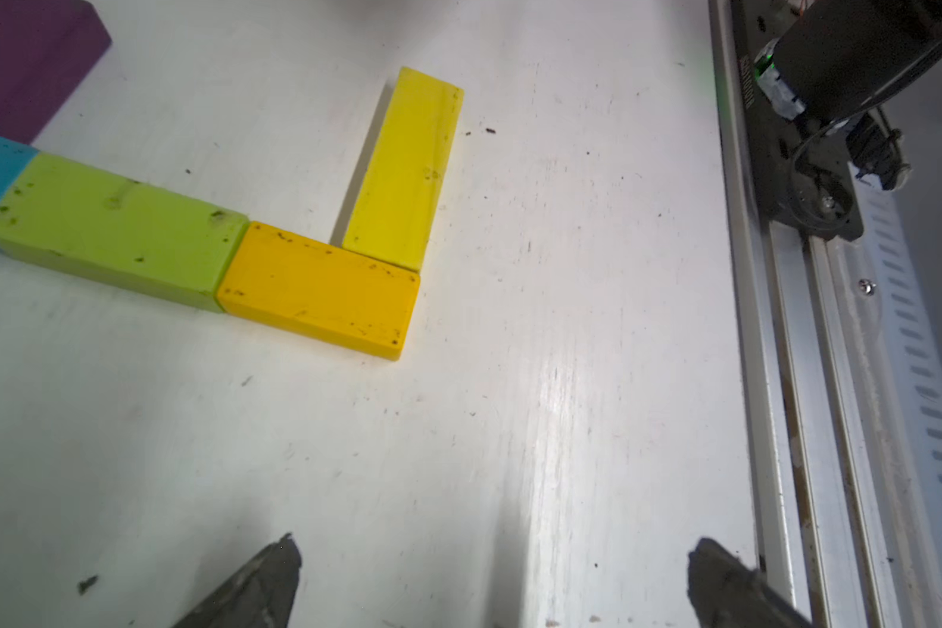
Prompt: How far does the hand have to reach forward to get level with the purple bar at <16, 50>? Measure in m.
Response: 0.096 m

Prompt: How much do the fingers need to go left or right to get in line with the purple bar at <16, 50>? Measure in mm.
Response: Left 158 mm

